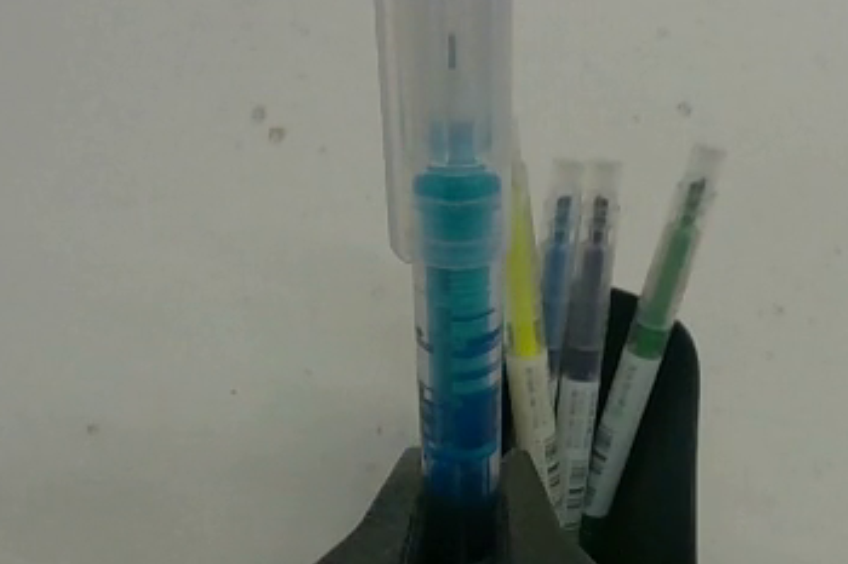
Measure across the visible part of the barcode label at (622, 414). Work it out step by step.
True span ≈ 4.0 cm
Opposite edges: (589, 513), (641, 359)
Apparent span = √((641 - 589)² + (513 - 359)²) = 163 px
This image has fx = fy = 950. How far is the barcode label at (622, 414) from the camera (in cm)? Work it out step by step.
Distance = focal length · true span / apparent span = 950 · 4.0 / 163 = 23.3 cm
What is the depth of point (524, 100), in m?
0.40
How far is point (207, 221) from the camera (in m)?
0.33
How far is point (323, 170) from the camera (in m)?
0.35
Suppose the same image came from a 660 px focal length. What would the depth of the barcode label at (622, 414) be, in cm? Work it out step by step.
Distance = focal length · true span / apparent span = 660 · 4.0 / 163 = 16.2 cm
